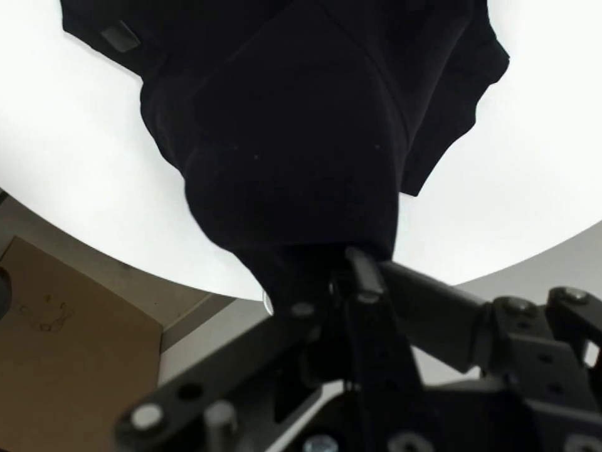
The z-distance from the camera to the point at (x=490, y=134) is forty-nine centimetres.
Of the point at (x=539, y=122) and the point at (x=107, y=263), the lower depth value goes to the point at (x=539, y=122).
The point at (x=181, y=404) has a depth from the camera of nine centimetres.
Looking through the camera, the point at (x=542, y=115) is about forty-eight centimetres away.
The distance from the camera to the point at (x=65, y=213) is forty-six centimetres.
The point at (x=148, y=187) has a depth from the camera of forty-six centimetres.
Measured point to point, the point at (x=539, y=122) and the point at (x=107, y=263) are one hundred nineteen centimetres apart.
